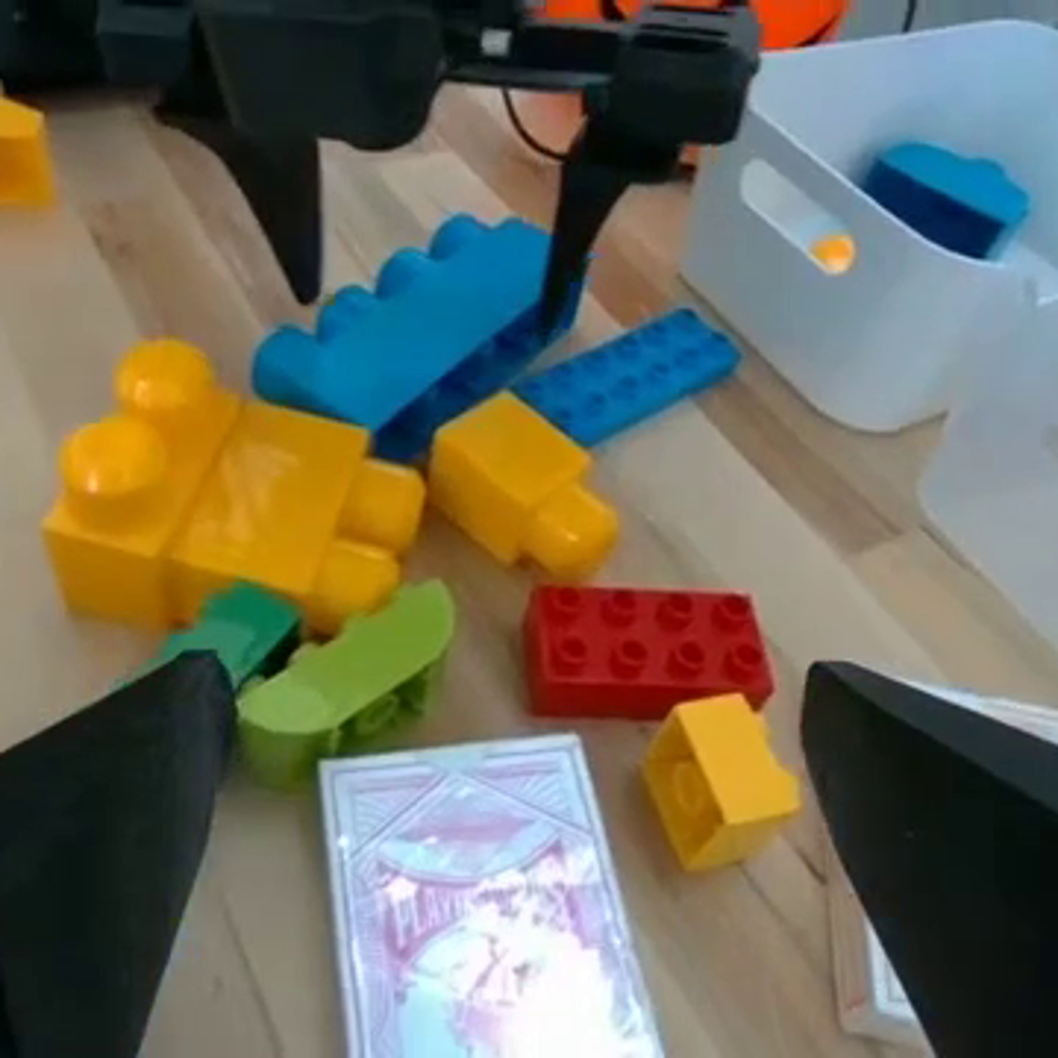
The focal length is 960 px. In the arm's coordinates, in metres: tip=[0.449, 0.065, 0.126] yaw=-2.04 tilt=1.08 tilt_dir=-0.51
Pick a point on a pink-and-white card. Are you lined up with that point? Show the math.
Pink-and-white card: pixel (483, 936)
Spot straight below the gripper: (431, 999)
Offset right in the picture ≈ 0.011 m
Offset up in the picture ≈ 0.013 m
Picture right, in the arm's axes = (cos(yaw), sin(yaw)) = (cos(-2.04), sin(-2.04)) = (-0.452, -0.892)
Picture up, in the arm's axes = (-sin(yaw), cos(yaw)) = (0.892, -0.452)
Move = offset right * picture right + offset up * picture up = 0.011 * (-0.452, -0.892) + 0.013 * (0.892, -0.452) = (0.007, -0.016) m
New position = tip + move = (0.449, 0.065) + (0.007, -0.016) = (0.456, 0.049) m
Length of the move = sqrt(0.007^2 + (-0.016)^2) = 0.017 m
Lined up (within 0.02 m)? 0.017 < 0.02, so yes
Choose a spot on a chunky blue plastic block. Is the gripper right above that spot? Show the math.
Chunky blue plastic block: pixel (601, 392)
Spot straight below the gripper: (431, 999)
Offset right in the picture ≈ 0.058 m
Offset up in the picture ≈ 0.199 m
Picture right, in the arm's axes = (cos(yaw), sin(yaw)) = (cos(-2.04), sin(-2.04)) = (-0.452, -0.892)
Picture up, in the arm's axes = (-sin(yaw), cos(yaw)) = (0.892, -0.452)
Move = offset right * picture right + offset up * picture up = 0.058 * (-0.452, -0.892) + 0.199 * (0.892, -0.452) = (0.151, -0.142) m
New position = tip + move = (0.449, 0.065) + (0.151, -0.142) = (0.600, -0.077) m
Length of the move = sqrt(0.151^2 + (-0.142)^2) = 0.207 m
Lined up (within 0.02 m)? 0.207 >= 0.02, so no
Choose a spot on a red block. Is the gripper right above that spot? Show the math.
Red block: pixel (636, 650)
Spot straight below the gripper: (431, 999)
Offset right in the picture ≈ 0.055 m
Offset up in the picture ≈ 0.089 m
Picture right, in the arm's axes = (cos(yaw), sin(yaw)) = (cos(-2.04), sin(-2.04)) = (-0.452, -0.892)
Picture up, in the arm's axes = (-sin(yaw), cos(yaw)) = (0.892, -0.452)
Move = offset right * picture right + offset up * picture up = 0.055 * (-0.452, -0.892) + 0.089 * (0.892, -0.452) = (0.055, -0.089) m
New position = tip + move = (0.449, 0.065) + (0.055, -0.089) = (0.504, -0.024) m
Length of the move = sqrt(0.055^2 + (-0.089)^2) = 0.105 m
Lined up (within 0.02 m)? 0.105 >= 0.02, so no
